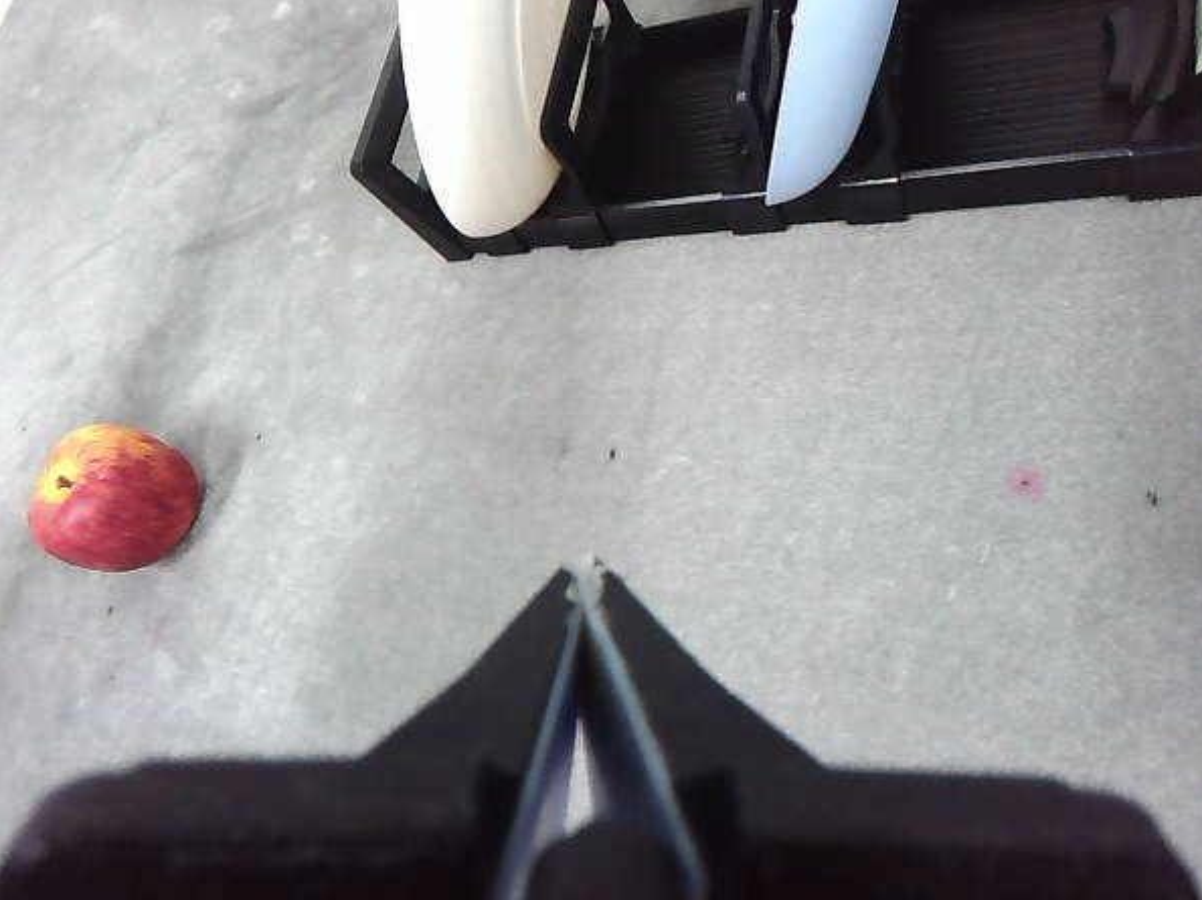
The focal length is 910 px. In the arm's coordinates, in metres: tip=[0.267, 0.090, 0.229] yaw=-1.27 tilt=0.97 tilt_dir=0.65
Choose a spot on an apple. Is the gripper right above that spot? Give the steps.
Apple: pixel (118, 494)
Where the gripper would land: (891, 810)
Offset right in the image: about -0.330 m
Offset up in the image: about 0.145 m
Image right, in the arm's axes = (cos(yaw), sin(yaw)) = (cos(-1.27), sin(-1.27)) = (0.296, -0.955)
Image up, in the arm's axes = (-sin(yaw), cos(yaw)) = (0.955, 0.296)
Move = offset right * image right + offset up * image up = -0.330 * (0.296, -0.955) + 0.145 * (0.955, 0.296) = (0.041, 0.358) m
Target = tip + move = (0.267, 0.090) + (0.041, 0.358) = (0.308, 0.448) m
Distance to move = sqrt(0.041^2 + 0.358^2) = 0.360 m
Lined up (within 0.02 m)? 0.360 >= 0.02, so no
